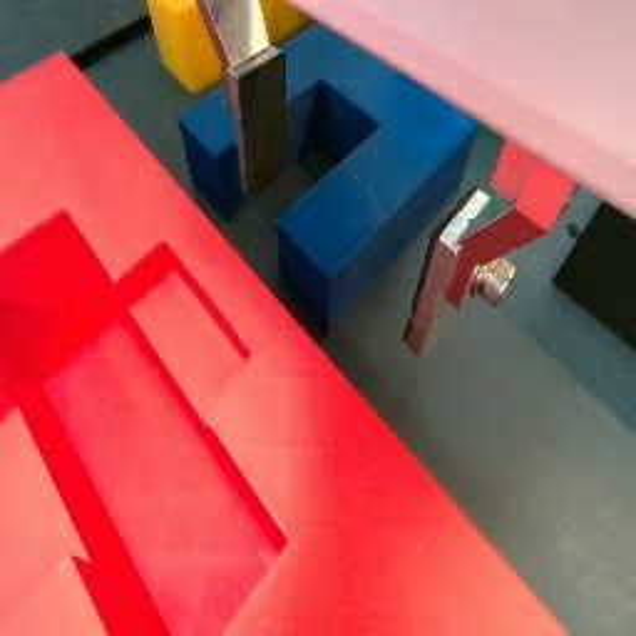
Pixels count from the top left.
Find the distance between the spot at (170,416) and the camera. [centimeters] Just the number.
14.2
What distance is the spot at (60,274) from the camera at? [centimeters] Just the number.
13.2
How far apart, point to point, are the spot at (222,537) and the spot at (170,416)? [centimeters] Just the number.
3.9
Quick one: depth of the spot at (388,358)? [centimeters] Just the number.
16.1
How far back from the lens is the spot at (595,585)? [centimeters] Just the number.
12.7
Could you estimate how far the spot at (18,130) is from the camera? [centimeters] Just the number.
13.7
